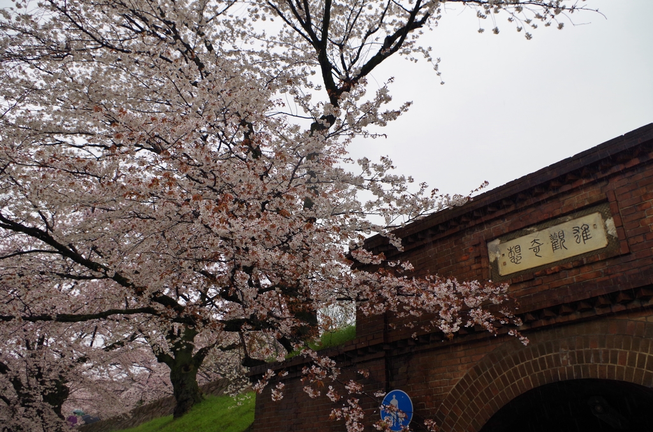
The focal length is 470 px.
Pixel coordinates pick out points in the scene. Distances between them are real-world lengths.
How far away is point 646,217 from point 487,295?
2060mm

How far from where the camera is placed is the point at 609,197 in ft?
18.4

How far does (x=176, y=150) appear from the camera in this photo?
6.96 m

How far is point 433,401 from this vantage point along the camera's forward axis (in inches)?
264

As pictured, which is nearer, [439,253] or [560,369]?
[560,369]

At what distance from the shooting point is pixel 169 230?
789 cm

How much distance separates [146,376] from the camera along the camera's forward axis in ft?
82.7

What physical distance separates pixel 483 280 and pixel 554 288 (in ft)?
3.33

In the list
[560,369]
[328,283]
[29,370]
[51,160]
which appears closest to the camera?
[560,369]

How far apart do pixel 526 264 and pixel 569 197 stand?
3.29 ft

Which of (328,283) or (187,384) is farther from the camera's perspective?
(187,384)

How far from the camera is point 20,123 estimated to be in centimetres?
923

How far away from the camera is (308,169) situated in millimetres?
8734

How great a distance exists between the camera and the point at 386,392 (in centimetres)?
728

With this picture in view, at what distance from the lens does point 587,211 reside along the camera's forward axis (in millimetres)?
5848

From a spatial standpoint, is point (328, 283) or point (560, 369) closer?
point (560, 369)

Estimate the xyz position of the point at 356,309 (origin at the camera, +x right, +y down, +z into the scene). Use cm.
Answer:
(53, 163, 828)

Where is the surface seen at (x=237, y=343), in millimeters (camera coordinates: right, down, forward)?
(-2301, 3307, 12281)

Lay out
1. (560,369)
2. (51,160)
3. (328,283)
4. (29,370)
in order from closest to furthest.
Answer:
(560,369)
(51,160)
(328,283)
(29,370)

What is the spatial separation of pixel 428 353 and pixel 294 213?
9.85 feet

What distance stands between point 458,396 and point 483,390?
0.38m

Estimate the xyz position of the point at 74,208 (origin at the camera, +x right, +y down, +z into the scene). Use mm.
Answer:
(-4394, -139, 8273)

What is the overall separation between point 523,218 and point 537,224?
212 millimetres
